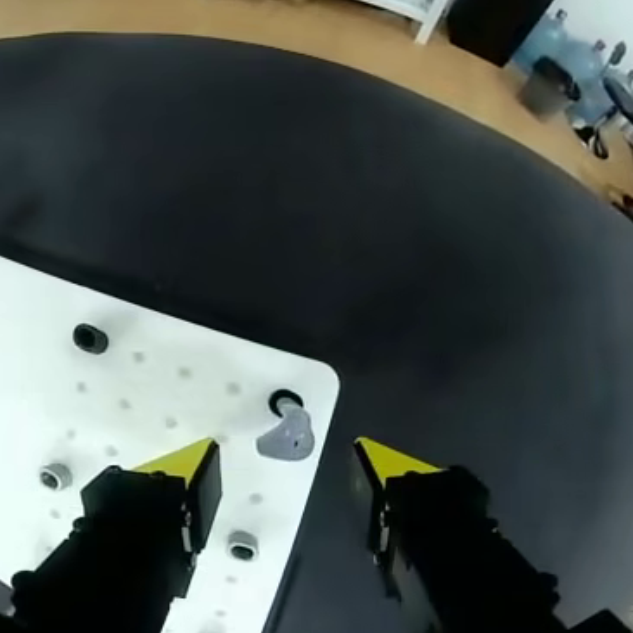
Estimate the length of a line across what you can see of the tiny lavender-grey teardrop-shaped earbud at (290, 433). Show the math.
Actual span ≈ 1.8 cm
Endpoints: (277, 459), (304, 408)
Span in pixels = √((304 − 277)² + (459 − 408)²) = 58 px
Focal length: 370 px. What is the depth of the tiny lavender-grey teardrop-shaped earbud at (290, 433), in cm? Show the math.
Distance = focal length × actual span ÷ span in pixels = 370 × 1.8 ÷ 58 = 11.5 cm
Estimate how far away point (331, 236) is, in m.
0.166
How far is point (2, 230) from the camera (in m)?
0.142
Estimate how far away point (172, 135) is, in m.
0.167
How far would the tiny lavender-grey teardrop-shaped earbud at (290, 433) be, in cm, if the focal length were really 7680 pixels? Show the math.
Distance = focal length × actual span ÷ span in pixels = 7680 × 1.8 ÷ 58 = 238.3 cm
